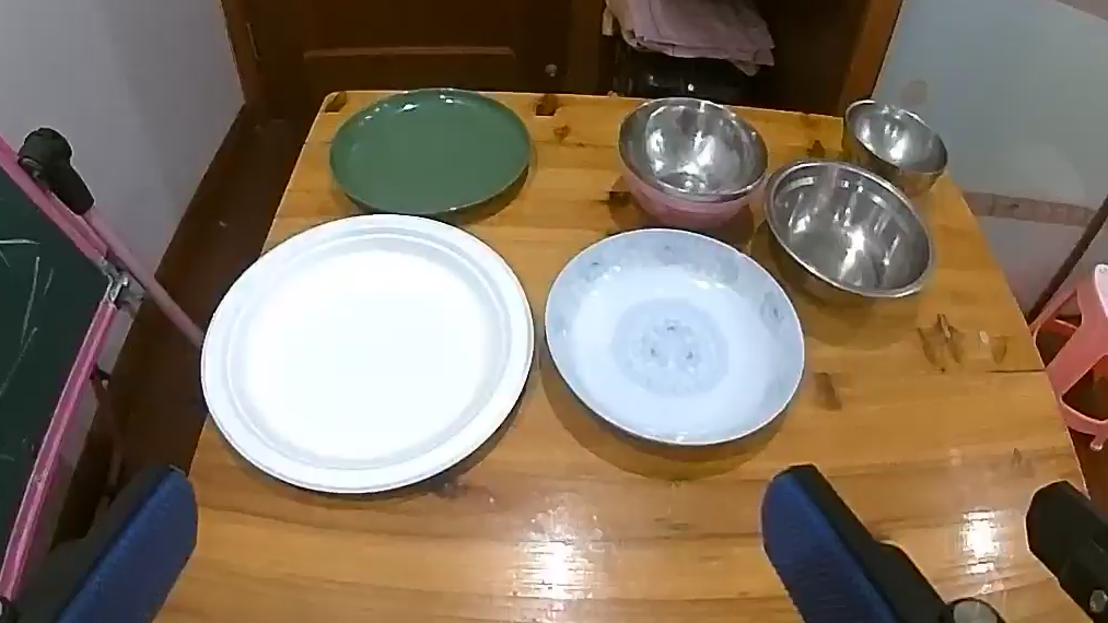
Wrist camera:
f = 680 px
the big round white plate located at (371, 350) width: 22.8 centimetres.
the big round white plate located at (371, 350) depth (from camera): 46.5 centimetres.
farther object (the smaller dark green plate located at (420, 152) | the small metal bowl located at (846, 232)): The smaller dark green plate.
